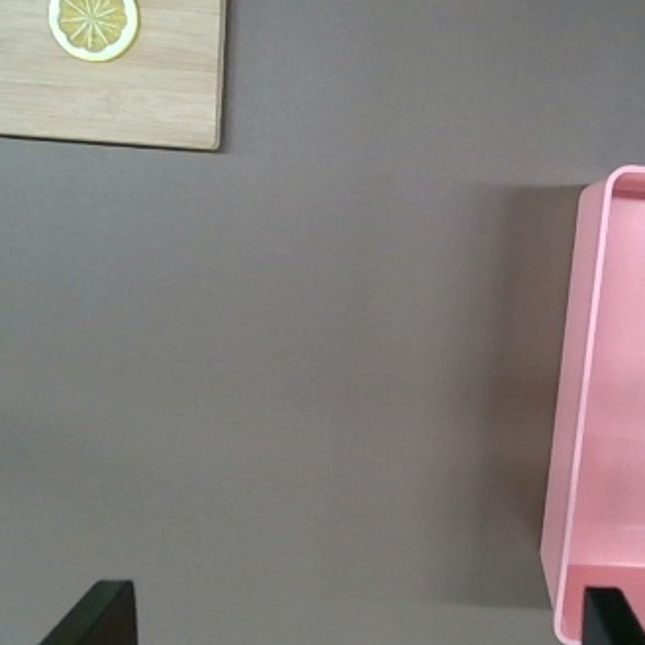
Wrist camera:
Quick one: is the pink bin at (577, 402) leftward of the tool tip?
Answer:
No.
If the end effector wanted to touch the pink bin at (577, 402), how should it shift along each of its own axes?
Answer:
12.1 cm to the right; 3.2 cm down; 33.8 cm forward.
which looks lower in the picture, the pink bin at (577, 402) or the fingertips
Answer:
The fingertips.
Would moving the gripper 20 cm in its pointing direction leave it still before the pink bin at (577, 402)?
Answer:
Yes.
